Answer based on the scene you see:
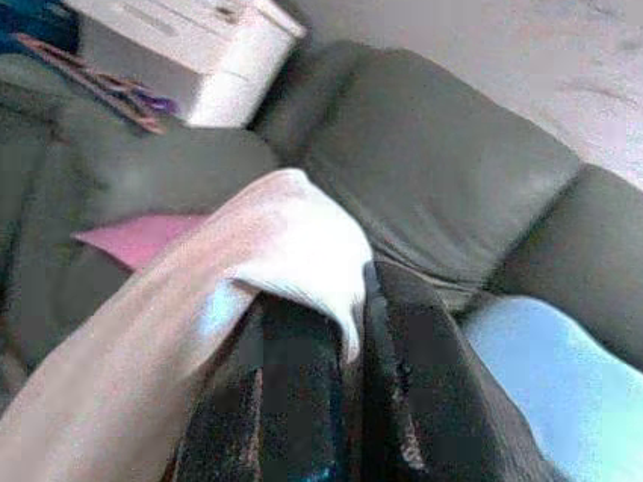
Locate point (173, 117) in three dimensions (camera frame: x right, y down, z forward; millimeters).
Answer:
(-285, -238, 1160)

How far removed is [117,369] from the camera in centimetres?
8.0

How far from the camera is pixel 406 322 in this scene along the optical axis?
71 millimetres

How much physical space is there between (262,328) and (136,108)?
1.064 metres

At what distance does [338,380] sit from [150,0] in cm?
114.0

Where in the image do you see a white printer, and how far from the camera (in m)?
[182, 20], 1.076 m

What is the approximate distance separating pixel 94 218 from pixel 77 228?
1.57 inches

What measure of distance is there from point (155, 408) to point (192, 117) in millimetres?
1161

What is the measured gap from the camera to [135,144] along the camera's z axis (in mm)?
1002

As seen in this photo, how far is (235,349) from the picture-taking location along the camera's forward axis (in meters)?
0.068

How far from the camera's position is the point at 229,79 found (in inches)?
46.99

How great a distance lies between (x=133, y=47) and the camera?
3.792 feet

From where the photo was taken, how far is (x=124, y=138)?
994 mm

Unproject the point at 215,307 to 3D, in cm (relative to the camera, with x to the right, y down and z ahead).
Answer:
(-1.3, 0.8, 7.4)

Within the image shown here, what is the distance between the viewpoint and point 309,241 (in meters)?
0.086
